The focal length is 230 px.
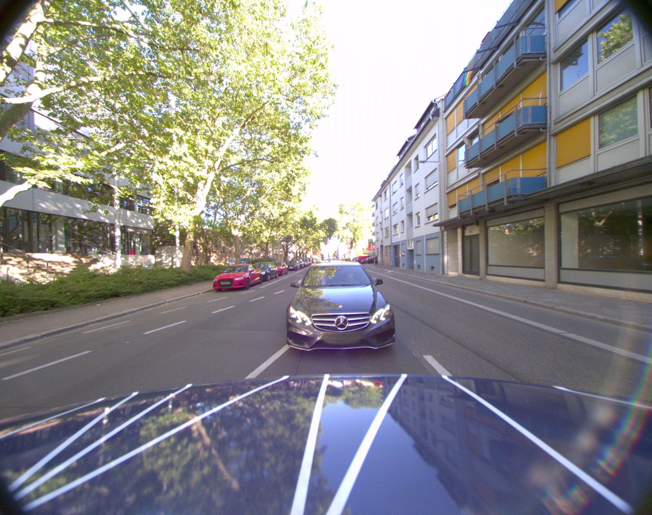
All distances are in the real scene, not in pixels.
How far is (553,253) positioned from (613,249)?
8.13 metres

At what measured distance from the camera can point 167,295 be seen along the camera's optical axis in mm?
11406

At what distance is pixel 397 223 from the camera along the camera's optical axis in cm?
2953

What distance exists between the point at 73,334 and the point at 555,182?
16372mm

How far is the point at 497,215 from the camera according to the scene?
1174 centimetres

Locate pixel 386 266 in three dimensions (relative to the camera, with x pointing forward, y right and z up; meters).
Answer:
(34.07, 8.77, -1.00)

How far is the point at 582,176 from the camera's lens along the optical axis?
7923 millimetres

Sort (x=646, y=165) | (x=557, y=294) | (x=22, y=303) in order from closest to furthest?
1. (x=646, y=165)
2. (x=22, y=303)
3. (x=557, y=294)

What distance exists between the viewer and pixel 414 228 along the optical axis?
76.8ft

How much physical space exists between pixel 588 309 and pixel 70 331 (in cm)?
1406

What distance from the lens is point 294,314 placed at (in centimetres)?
373

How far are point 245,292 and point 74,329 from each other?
6.61 meters

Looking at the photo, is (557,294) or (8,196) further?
(557,294)

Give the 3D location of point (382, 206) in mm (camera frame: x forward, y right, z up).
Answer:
(38516, 9229, 8940)

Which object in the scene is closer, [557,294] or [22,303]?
[22,303]

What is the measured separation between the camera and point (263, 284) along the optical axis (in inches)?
622

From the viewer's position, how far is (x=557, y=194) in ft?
25.4

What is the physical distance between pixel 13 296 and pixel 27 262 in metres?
7.80

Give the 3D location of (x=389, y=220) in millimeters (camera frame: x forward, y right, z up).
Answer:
(33290, 9101, 5754)

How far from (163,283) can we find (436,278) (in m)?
16.7

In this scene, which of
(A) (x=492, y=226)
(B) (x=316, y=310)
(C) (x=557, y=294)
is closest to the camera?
(B) (x=316, y=310)

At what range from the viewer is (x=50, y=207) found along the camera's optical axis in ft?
57.9

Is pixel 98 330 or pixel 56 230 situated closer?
pixel 98 330
